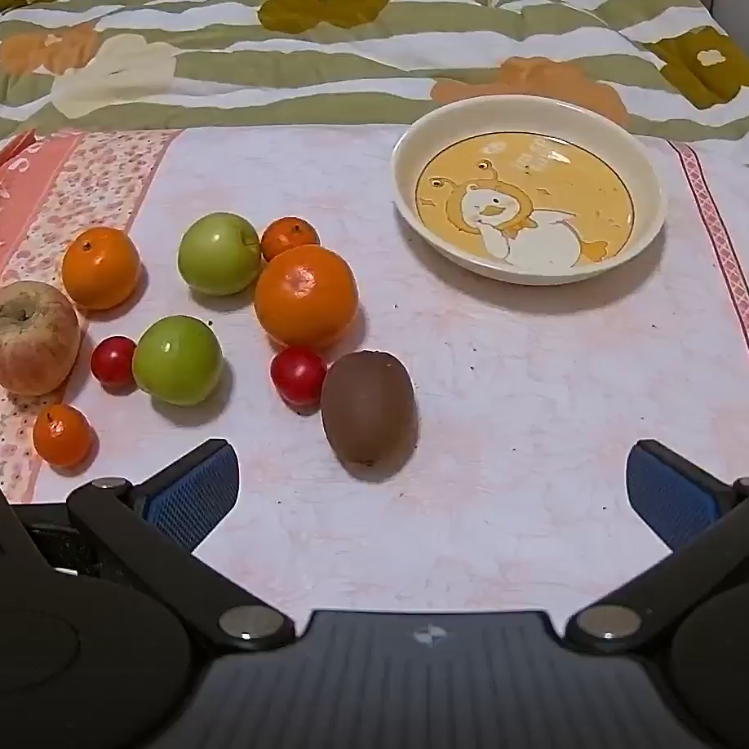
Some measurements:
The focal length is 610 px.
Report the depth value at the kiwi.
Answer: It's roughly 305 mm from the lens.
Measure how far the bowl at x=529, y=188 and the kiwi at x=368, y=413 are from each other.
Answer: Estimated: 228 mm.
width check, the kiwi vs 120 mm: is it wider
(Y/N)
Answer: N
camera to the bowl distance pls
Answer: 449 mm, roughly.
